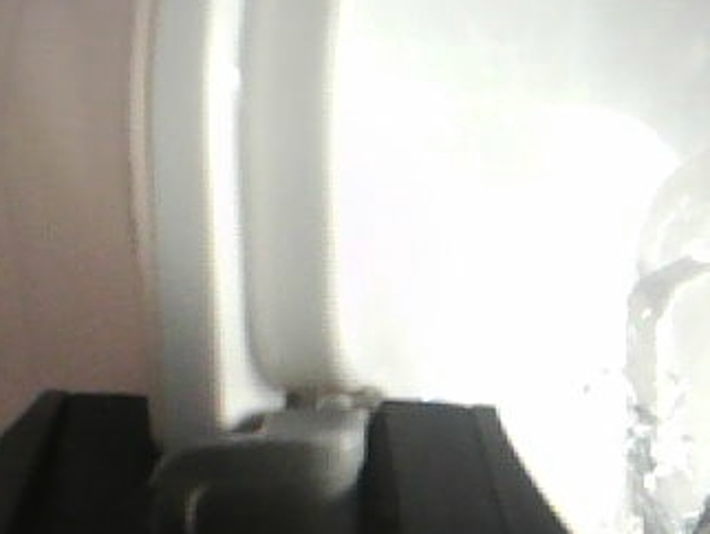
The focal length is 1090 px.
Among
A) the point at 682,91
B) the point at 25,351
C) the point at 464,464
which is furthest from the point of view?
the point at 682,91

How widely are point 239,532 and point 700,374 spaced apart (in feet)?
0.37

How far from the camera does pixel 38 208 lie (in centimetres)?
13.5

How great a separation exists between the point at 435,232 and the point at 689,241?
0.07 metres

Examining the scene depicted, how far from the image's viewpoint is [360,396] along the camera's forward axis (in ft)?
0.39

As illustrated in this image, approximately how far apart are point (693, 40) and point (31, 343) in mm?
114

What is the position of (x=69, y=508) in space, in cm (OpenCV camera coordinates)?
(-2.5, 2.1, 9.5)

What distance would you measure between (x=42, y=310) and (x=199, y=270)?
0.03 metres

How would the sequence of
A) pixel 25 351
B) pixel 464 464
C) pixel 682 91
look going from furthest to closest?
pixel 682 91 → pixel 25 351 → pixel 464 464

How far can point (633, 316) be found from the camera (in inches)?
6.86

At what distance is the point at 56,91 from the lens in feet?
0.44

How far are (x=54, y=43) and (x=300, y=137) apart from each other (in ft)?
0.14

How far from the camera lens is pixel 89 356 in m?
0.13

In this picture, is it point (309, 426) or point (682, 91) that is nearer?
point (309, 426)

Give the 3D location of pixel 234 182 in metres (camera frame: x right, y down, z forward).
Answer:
(-0.013, -0.009, 0.114)

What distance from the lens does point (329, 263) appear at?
0.378 feet

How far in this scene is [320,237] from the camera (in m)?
0.12

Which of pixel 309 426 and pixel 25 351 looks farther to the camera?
pixel 25 351

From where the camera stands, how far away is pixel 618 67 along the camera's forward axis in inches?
6.48

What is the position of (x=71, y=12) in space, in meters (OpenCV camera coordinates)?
(-0.036, -0.032, 0.134)

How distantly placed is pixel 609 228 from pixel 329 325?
0.07m

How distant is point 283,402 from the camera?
4.61 inches

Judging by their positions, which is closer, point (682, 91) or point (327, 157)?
point (327, 157)
